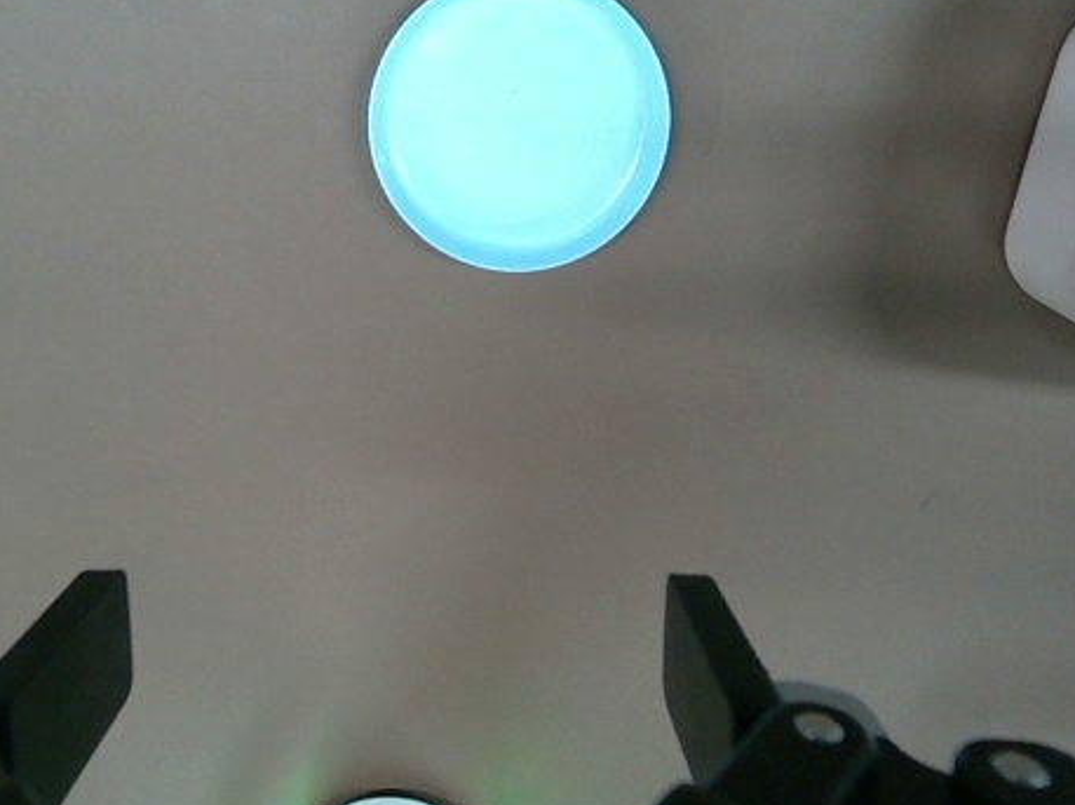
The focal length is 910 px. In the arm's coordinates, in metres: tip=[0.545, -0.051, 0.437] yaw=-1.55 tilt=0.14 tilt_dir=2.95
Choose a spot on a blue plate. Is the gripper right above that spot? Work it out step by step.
Blue plate: at (522, 97)
Spot straight below the gripper: (456, 227)
Gap right in the image ≈ 0.043 m
Gap up in the image ≈ 0.081 m
Image right, in the arm's axes = (cos(yaw), sin(yaw)) = (cos(-1.55), sin(-1.55)) = (0.021, -1.000)
Image up, in the arm's axes = (-sin(yaw), cos(yaw)) = (1.000, 0.021)
Move = gap right * image right + gap up * image up = 0.043 * (0.021, -1.000) + 0.081 * (1.000, 0.021) = (0.082, -0.041) m
Goal = tip + move = (0.545, -0.051) + (0.082, -0.041) = (0.627, -0.092) m
Length of the move = sqrt(0.082^2 + (-0.041)^2) = 0.092 m
Lined up (within 0.02 m)? 0.092 >= 0.02, so no
